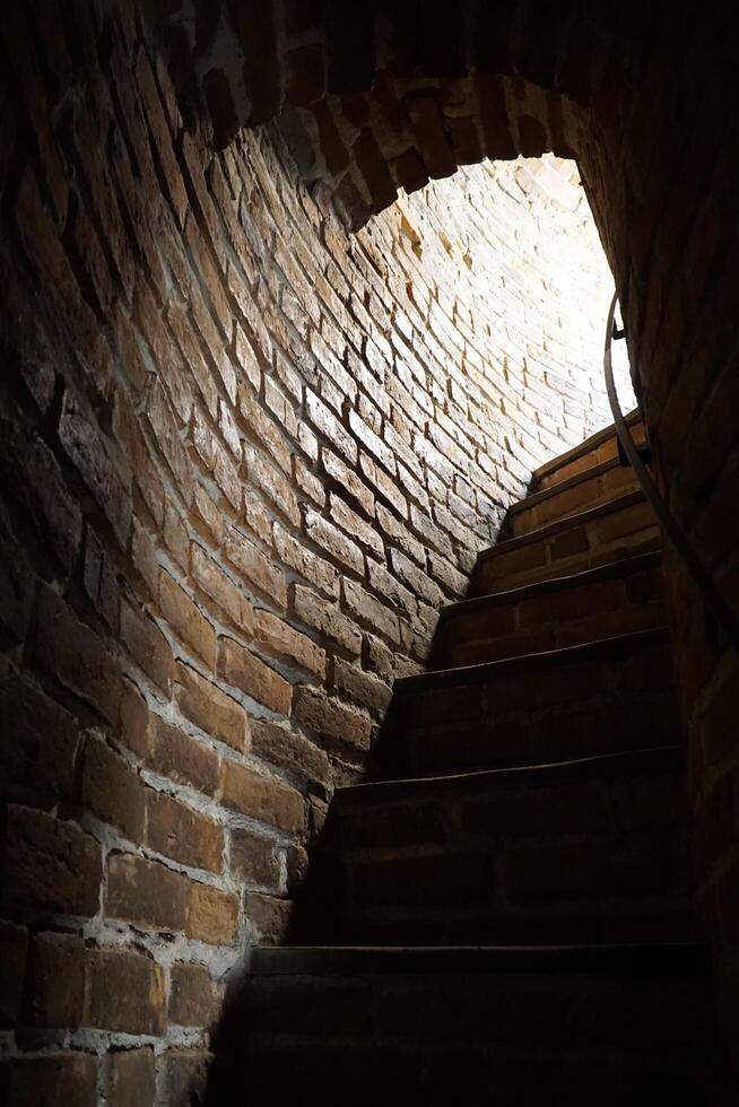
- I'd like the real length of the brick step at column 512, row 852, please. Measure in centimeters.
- around 69 centimeters
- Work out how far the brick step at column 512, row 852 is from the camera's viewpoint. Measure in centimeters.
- around 225 centimeters
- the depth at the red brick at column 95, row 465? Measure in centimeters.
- around 181 centimeters
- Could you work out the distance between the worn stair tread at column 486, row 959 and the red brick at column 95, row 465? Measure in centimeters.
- around 101 centimeters
